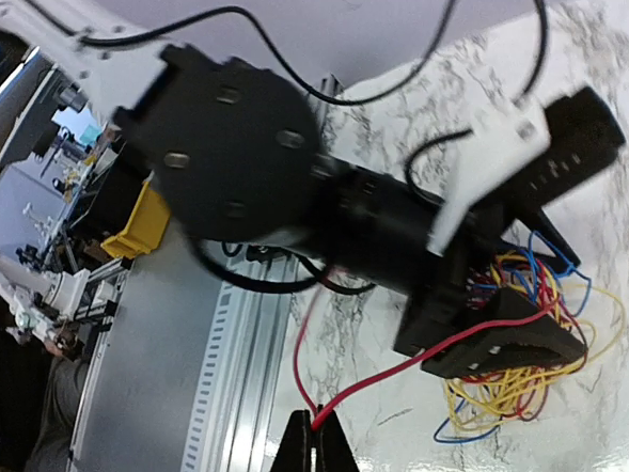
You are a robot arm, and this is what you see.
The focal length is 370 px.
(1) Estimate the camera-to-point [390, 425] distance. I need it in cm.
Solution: approximately 23.3 cm
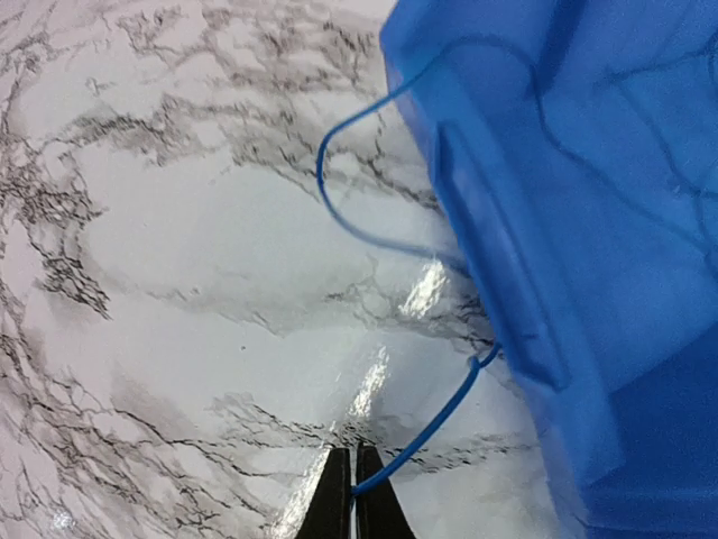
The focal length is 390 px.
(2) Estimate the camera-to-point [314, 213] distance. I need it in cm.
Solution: approximately 15.9 cm
